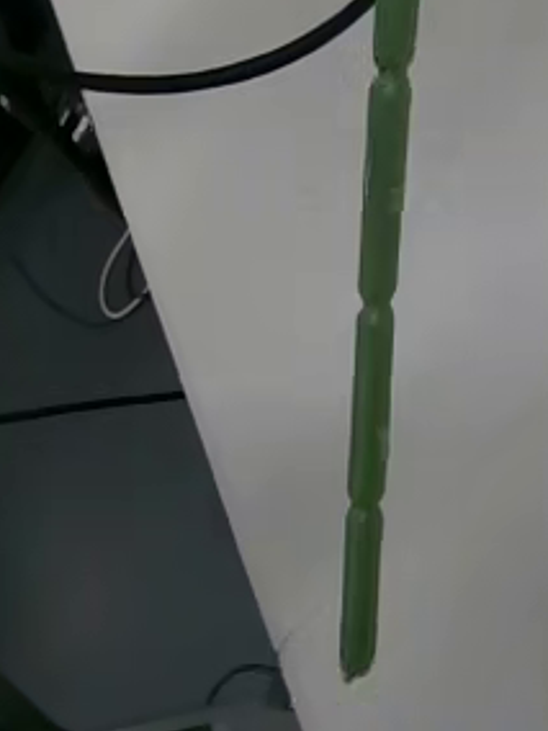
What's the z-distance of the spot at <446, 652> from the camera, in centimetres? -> 41.1 cm
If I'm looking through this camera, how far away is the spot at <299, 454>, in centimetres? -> 49.8 cm
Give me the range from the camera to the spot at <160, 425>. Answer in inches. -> 75.1 in
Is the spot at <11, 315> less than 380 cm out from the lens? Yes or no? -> yes
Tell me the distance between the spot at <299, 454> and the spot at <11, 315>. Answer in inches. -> 80.1 in
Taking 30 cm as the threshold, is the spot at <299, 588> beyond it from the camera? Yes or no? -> yes
